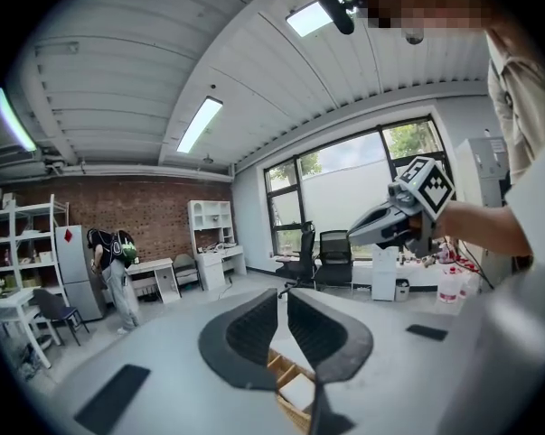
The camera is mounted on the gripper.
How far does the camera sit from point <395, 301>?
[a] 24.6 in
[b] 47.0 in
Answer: b
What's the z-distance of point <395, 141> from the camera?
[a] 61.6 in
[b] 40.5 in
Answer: a
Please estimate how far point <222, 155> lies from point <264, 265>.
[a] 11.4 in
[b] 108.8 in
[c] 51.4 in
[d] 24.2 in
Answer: b
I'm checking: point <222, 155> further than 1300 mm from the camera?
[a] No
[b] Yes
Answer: b
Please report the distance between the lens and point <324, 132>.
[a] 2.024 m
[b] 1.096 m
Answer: a
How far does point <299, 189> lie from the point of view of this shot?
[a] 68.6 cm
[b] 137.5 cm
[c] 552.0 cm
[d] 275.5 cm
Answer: d
